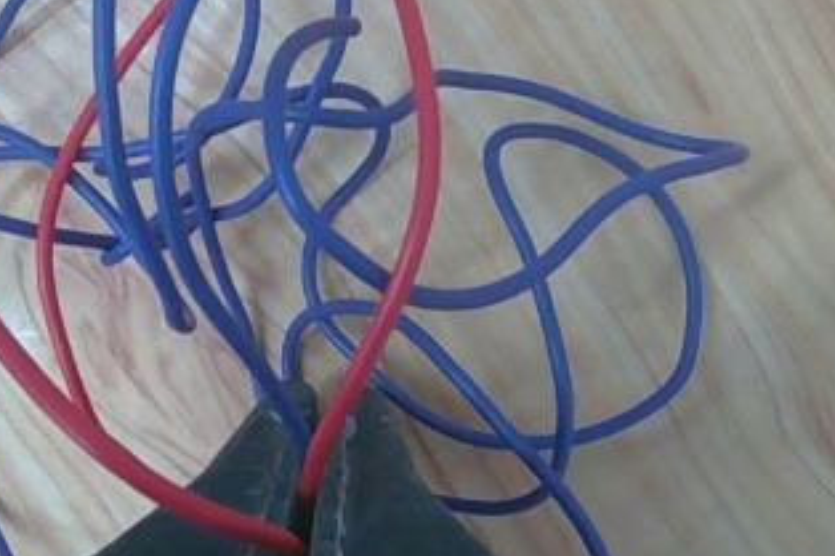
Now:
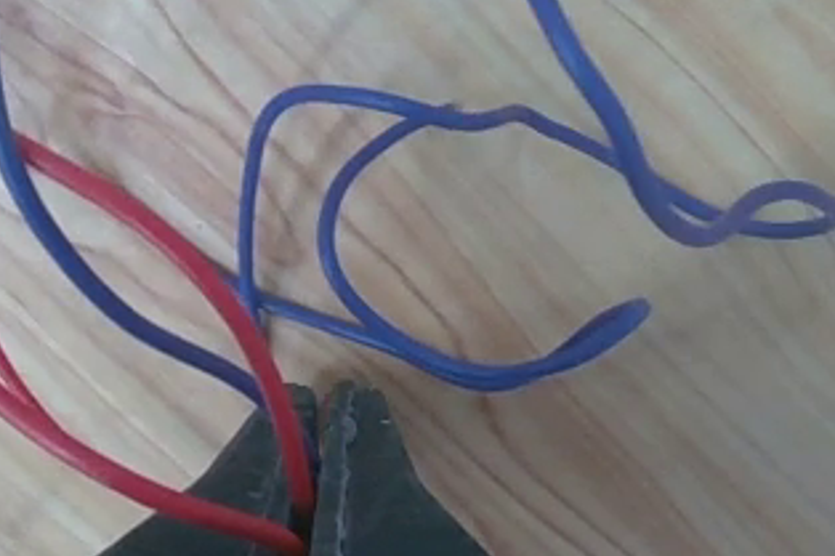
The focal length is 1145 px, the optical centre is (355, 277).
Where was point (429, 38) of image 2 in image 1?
[640, 473]
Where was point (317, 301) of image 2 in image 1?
out of view
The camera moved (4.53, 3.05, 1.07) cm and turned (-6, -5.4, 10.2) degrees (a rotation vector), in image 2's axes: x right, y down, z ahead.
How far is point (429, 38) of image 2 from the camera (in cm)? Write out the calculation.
Same point in image 1: (640, 473)
Lens distortion: small
Without the rotation = (640, 473) rotated by (6, 5.4, -10.2) degrees = (774, 292)
Disparity in x = 774 − 429 = 345 px
Pixels from centre = 774 − 355 = 419 px
Depth = (focal length × move right − pixels from centre × move ahead) ÷ disparity = (1145 × 4.53 − 419 × 1.07) ÷ 345 = (5186.85 − 448.33) ÷ 345 = 4738.52 ÷ 345 = 13.7 cm
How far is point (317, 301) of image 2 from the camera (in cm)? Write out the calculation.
Same point in image 1: out of view, so can't triangulate
Depth by eye ≈ 15.0 cm
